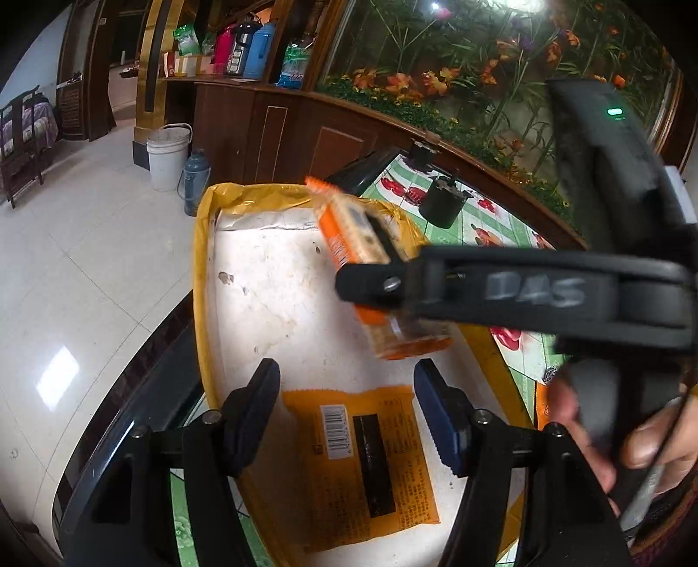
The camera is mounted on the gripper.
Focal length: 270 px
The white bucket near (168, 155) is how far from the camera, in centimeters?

117.4 cm, roughly.

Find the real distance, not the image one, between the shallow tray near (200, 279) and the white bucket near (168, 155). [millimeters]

My estimate is 1657 mm.

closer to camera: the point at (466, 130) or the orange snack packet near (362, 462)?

The orange snack packet near (362, 462) is nearer.

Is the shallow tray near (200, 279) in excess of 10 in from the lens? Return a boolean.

false

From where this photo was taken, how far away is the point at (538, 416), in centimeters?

Around 19.7 cm.

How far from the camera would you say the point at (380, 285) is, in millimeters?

Maybe 104 mm.

